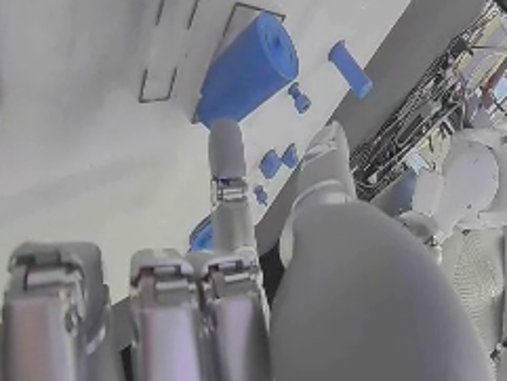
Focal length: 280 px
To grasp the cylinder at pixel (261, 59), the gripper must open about 3.1 cm.
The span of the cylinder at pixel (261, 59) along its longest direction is 6.8 cm.
